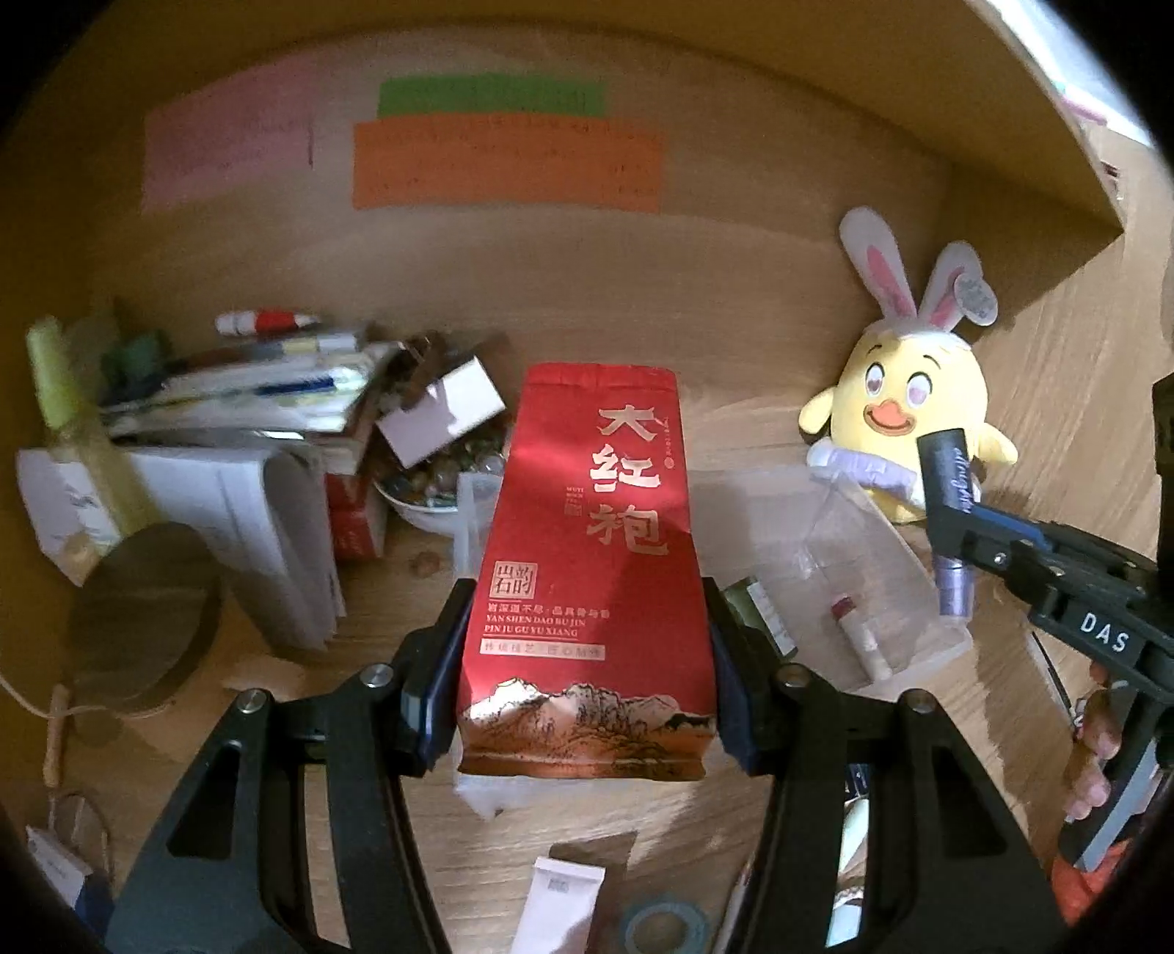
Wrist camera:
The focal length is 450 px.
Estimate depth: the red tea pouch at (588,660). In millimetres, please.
It's about 84 millimetres away.

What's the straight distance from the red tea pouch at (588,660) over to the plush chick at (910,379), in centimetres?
I'd say 35.1 centimetres.

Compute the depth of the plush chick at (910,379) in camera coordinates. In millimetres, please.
I'd estimate 290 millimetres.

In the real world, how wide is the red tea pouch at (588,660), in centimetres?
5.1 centimetres, roughly.

